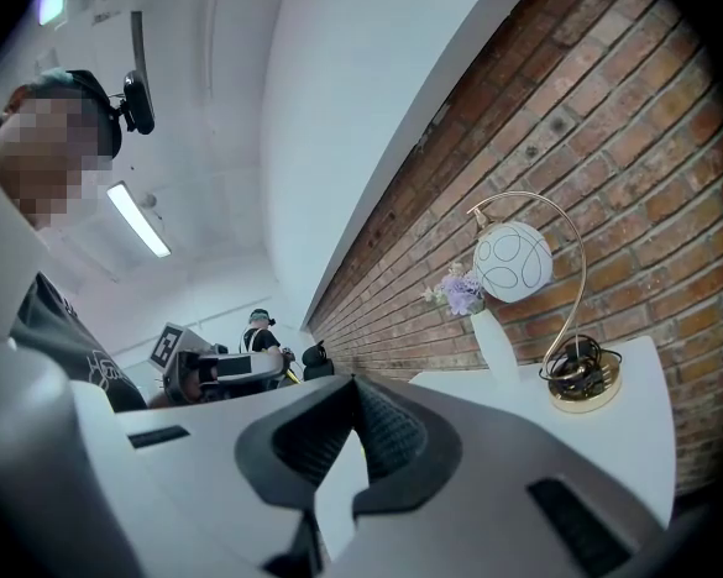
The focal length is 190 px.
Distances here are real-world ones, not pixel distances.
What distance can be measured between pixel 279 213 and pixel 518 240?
69.89 inches

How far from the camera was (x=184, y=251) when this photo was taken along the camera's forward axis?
7.528 feet

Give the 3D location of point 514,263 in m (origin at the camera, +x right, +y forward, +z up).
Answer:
(0.224, 0.230, 0.035)

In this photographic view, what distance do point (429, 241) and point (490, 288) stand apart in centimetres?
34.3

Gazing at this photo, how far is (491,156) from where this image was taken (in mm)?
338

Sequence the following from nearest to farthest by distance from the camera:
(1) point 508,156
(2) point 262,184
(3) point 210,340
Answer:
(1) point 508,156, (2) point 262,184, (3) point 210,340

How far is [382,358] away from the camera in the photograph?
1.132m

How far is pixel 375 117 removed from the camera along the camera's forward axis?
1.303ft

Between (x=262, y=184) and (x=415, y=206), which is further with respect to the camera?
(x=262, y=184)

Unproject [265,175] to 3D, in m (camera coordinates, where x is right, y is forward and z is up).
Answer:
(-1.032, 1.679, 1.220)

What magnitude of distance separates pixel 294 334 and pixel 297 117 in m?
2.831

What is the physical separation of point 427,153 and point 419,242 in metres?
0.287

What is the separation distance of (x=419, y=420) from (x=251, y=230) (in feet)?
11.138

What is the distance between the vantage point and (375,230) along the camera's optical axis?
2.614 ft

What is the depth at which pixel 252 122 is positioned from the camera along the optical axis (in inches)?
51.12

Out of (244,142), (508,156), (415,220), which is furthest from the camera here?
(244,142)

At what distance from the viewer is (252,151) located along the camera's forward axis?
1.585 m

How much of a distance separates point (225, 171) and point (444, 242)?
2.438 m

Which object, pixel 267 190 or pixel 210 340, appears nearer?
pixel 267 190

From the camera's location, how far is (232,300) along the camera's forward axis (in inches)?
108.48

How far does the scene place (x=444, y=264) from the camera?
0.570 m

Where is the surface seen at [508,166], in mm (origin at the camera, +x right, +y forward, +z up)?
(340, 318, 277)

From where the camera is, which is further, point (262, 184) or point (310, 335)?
point (310, 335)
